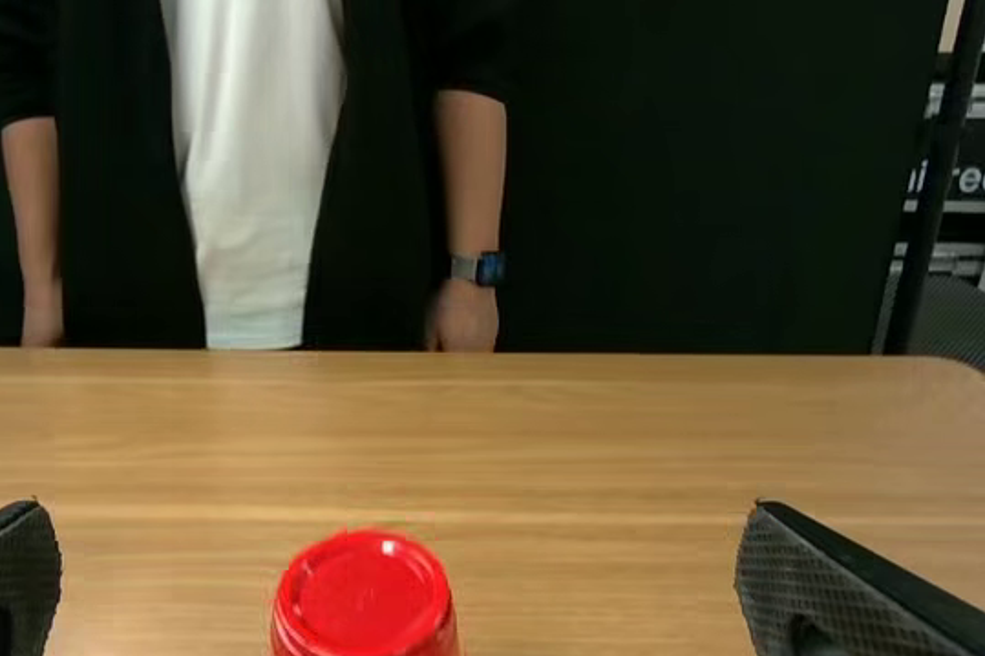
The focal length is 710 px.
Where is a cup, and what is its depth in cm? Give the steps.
Pixel: (362, 614)
Edge pixels: (273, 624), (455, 624)
Span in the image = 455 - 273 = 182 px
Physical span ≈ 6.3 cm
Depth = focal length * physical span / span in the image = 710 * 6.3 / 182 = 24.6 cm
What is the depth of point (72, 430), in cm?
56.2
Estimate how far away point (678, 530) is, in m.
0.438
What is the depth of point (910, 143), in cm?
84.9
